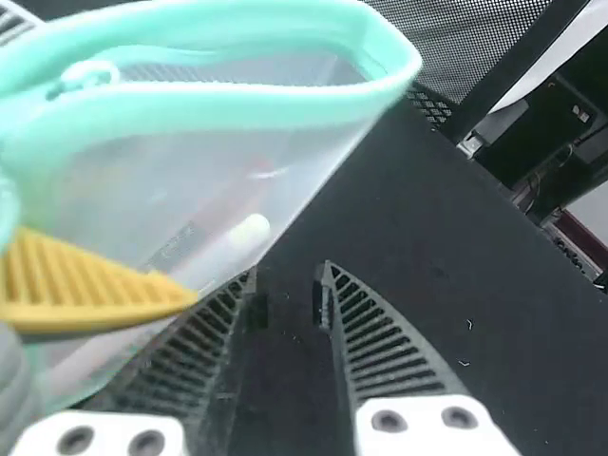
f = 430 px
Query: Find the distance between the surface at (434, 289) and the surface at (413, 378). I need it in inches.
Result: ~10.3 in
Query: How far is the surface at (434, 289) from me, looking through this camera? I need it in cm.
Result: ~33.9 cm
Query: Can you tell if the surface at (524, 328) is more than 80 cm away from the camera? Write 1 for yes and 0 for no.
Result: 0
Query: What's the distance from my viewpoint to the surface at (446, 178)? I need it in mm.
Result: ~407 mm
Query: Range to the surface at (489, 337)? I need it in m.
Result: ~0.333 m
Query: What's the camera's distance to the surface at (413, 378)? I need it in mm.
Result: ~88 mm
